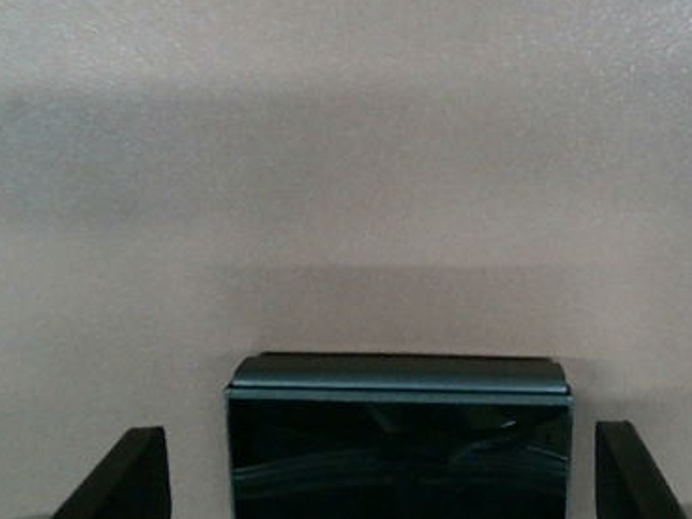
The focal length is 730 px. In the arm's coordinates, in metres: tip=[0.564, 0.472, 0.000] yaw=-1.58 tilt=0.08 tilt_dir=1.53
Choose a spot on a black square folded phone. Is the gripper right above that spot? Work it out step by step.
Black square folded phone: pixel (402, 501)
Going straight down, the gripper lands at: (382, 437)
Offset right in the picture: about 0.006 m
Offset up in the picture: about -0.006 m
Picture right, in the arm's axes = (cos(yaw), sin(yaw)) = (cos(-1.58), sin(-1.58)) = (-0.009, -1.000)
Picture up, in the arm's axes = (-sin(yaw), cos(yaw)) = (1.000, -0.009)
Move = offset right * picture right + offset up * picture up = 0.006 * (-0.009, -1.000) + (-0.006) * (1.000, -0.009) = (-0.006, -0.006) m
Goal = tip + move = (0.564, 0.472) + (-0.006, -0.006) = (0.558, 0.466) m
Distance to move = sqrt((-0.006)^2 + (-0.006)^2) = 0.008 m
Lined up (within 0.02 m)? 0.008 < 0.02, so yes
